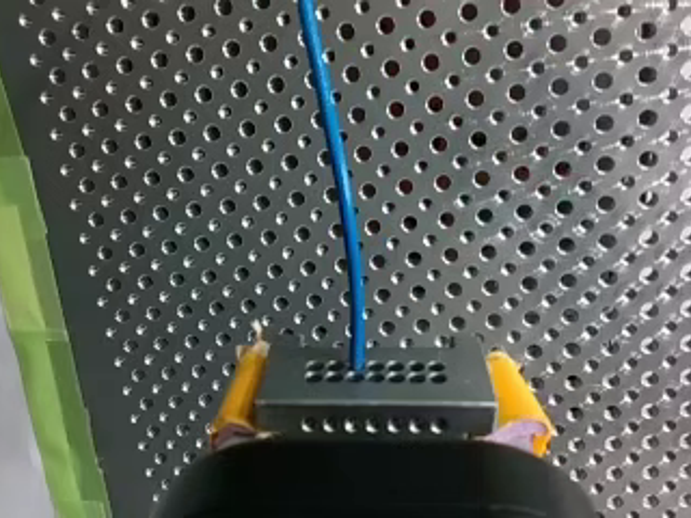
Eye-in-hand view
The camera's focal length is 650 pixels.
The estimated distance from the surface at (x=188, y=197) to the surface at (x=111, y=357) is 12 cm.
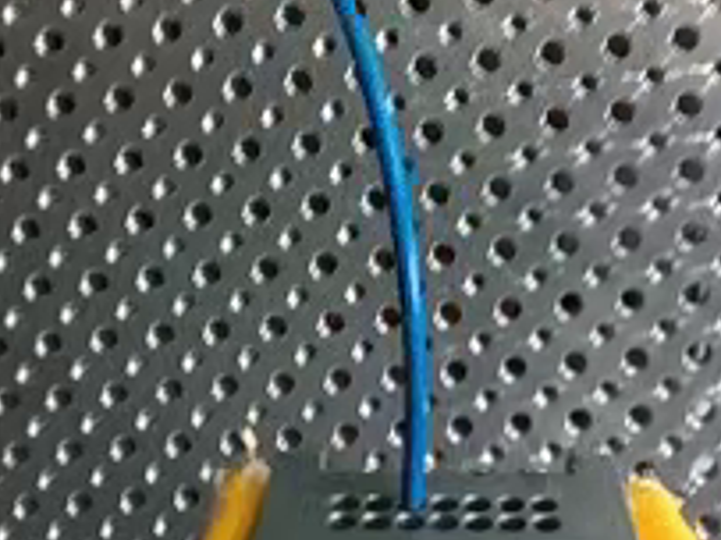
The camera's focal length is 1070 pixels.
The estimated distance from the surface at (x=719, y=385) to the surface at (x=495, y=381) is 7 cm.
